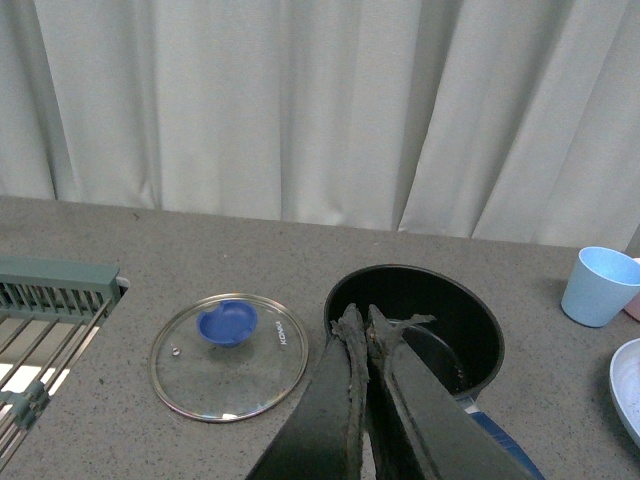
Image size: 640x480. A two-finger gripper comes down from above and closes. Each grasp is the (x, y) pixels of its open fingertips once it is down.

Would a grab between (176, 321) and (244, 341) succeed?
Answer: No

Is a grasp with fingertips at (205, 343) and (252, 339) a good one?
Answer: No

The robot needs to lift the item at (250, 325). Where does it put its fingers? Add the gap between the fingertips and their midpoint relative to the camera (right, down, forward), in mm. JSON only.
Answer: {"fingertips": [[189, 346], [267, 335]], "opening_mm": 83, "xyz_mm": [-97, 102, 429]}

